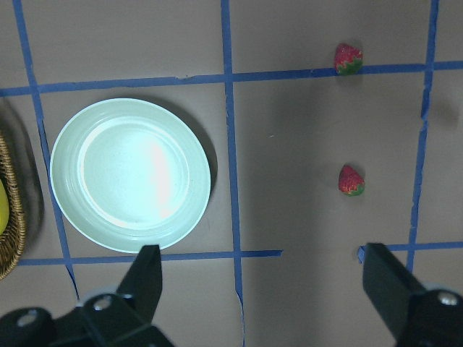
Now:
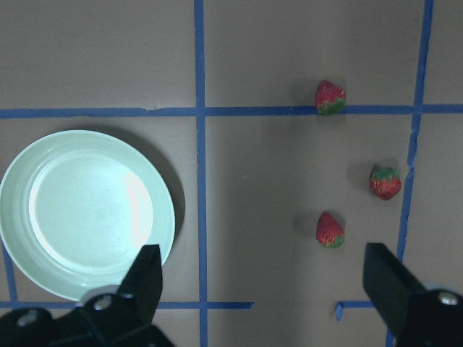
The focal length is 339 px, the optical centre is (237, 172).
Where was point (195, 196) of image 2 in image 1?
[226, 156]
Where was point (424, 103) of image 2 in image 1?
[435, 60]
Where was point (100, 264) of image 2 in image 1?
[143, 220]
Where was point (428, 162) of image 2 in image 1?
[440, 115]
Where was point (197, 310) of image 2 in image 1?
[232, 259]
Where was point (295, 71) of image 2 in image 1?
[315, 35]
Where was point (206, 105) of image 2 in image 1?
[233, 72]
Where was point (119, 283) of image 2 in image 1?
[160, 236]
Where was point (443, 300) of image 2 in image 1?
on the gripper
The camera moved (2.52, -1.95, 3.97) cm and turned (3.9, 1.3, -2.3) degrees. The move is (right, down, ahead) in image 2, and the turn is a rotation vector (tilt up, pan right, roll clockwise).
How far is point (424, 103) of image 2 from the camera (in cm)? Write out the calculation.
Match in image 1: (435, 60)
Lens distortion: small
Corrected for the turn = (435, 60) rotated by (-3.9, -1.3, 2.3) degrees = (425, 94)
Shift in y = 94 - 103 = -9 px, too small to triangulate
Depth ~ 37.0 cm
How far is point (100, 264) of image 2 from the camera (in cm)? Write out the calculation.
Match in image 1: (143, 220)
Lens distortion: small
Corrected for the turn = (143, 220) rotated by (-3.9, -1.3, 2.3) degrees = (131, 240)
Shift in x = 131 - 100 = 31 px
Pixels from centre = 131 - 237 = -106 px
Depth = (focal length * move right - pixels from centre * move ahead) / shift = (339 * 2.52 - (-106) * 3.97) / 31 = (854.28 - (-420.82)) / 31 = 1275.1 / 31 = 41.1 cm
